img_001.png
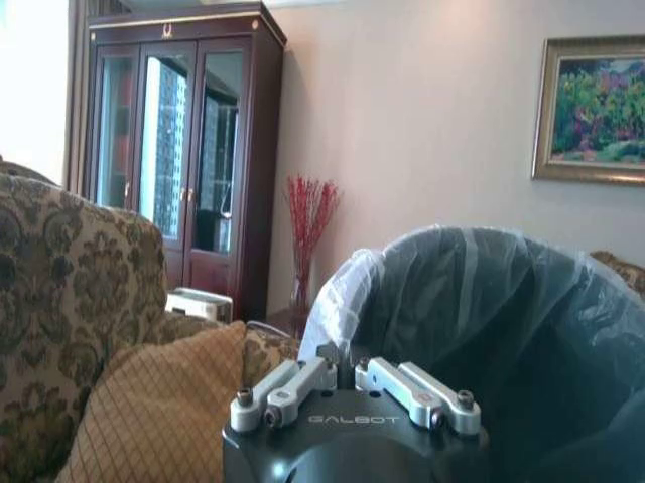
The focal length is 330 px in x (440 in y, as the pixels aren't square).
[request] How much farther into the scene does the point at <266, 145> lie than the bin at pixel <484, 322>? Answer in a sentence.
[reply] With the bin at pixel <484, 322> set to zero depth, the point at <266, 145> sits at 2.11 m.
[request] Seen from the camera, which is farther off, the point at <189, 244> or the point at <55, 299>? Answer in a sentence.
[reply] When the point at <189, 244> and the point at <55, 299> are compared by camera distance, the farther is the point at <189, 244>.
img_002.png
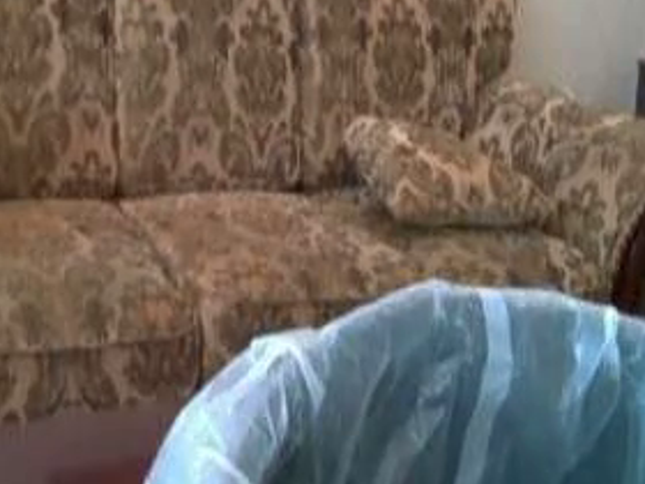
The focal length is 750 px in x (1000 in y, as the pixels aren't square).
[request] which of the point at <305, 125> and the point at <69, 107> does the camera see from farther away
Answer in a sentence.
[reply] Comparing the point at <305, 125> with the point at <69, 107>, the object at greater depth is the point at <305, 125>.
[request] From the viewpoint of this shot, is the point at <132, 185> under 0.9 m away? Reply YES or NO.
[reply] NO
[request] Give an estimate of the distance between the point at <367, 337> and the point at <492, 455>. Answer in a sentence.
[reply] In the real scene, the point at <367, 337> and the point at <492, 455> are separated by 0.06 m, point to point.
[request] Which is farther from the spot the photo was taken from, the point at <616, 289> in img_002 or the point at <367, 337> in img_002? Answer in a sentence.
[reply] Looking at the point at <616, 289> in img_002 and the point at <367, 337> in img_002, the one further back is the point at <616, 289> in img_002.
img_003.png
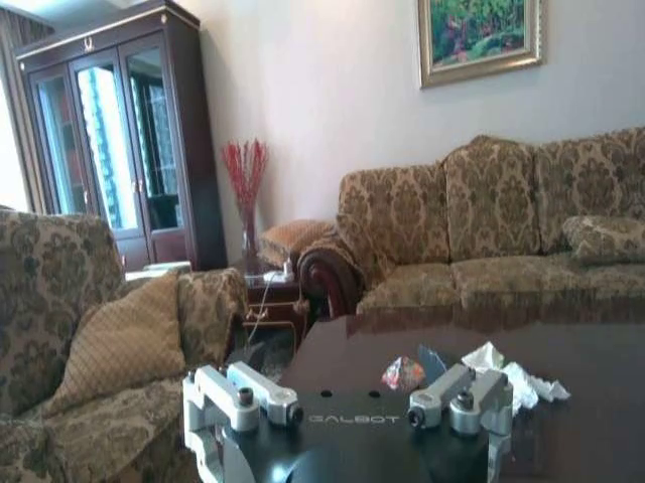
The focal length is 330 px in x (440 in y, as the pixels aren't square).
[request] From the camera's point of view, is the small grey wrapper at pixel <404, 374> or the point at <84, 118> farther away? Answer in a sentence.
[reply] Looking at the point at <84, 118> and the small grey wrapper at pixel <404, 374>, the one further back is the point at <84, 118>.
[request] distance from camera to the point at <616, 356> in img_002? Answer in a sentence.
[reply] The point at <616, 356> in img_002 sits 0.28 m from the camera.
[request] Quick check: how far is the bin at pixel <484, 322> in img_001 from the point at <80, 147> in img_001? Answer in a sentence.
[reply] The direct distance between the bin at pixel <484, 322> in img_001 and the point at <80, 147> in img_001 works out to 3.23 m.
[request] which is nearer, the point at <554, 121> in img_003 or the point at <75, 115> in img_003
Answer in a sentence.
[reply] Between the point at <75, 115> in img_003 and the point at <554, 121> in img_003, the nearer to the camera turns out to be the point at <554, 121> in img_003.
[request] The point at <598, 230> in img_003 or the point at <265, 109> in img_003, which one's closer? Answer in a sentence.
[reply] Depth-wise, of the point at <265, 109> in img_003 and the point at <598, 230> in img_003, the nearer is the point at <598, 230> in img_003.
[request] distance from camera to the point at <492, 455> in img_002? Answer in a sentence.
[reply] From the lens, the point at <492, 455> in img_002 is about 0.27 m away.
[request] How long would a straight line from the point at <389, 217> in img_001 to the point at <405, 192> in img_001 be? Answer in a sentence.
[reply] The point at <389, 217> in img_001 and the point at <405, 192> in img_001 sit about 0.16 m from each other.
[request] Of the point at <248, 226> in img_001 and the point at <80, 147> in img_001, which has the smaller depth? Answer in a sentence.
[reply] Measured from the camera, the closer of the point at <248, 226> in img_001 and the point at <80, 147> in img_001 is the point at <248, 226> in img_001.
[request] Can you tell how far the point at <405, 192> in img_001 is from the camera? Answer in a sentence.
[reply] The point at <405, 192> in img_001 sits 2.25 m from the camera.
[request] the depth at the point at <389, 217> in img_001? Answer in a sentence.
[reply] The point at <389, 217> in img_001 is at a depth of 2.28 m.
